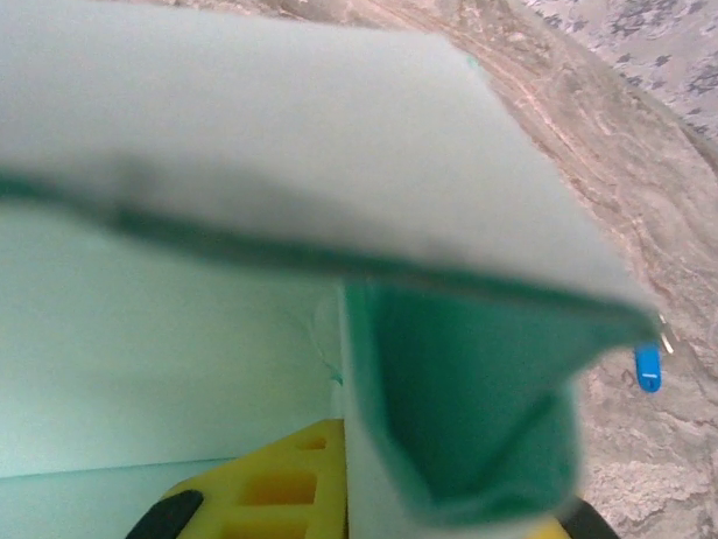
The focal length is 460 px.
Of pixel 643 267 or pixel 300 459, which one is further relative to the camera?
pixel 643 267

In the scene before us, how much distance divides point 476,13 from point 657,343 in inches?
10.93

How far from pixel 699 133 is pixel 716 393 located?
264mm

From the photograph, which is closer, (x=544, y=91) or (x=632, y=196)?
(x=544, y=91)

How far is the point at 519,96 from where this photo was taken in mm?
331

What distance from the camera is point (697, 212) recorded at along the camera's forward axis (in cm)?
41.4

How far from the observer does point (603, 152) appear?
0.365 m

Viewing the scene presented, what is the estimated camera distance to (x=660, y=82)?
0.437 meters

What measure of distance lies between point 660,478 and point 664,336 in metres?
0.104

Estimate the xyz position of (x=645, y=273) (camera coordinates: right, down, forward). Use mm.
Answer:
(226, 3, 353)

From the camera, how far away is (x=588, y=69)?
38.4cm

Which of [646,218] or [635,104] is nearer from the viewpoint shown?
[646,218]

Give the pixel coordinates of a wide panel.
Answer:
(259, 116)

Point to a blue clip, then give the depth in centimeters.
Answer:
[649, 366], 32.3 centimeters

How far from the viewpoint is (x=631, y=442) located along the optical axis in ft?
0.991

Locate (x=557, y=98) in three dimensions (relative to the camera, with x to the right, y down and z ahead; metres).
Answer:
(0.156, -0.134, 0.353)

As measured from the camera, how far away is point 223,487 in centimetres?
6.7

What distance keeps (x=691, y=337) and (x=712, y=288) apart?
0.220 feet

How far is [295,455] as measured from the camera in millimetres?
75
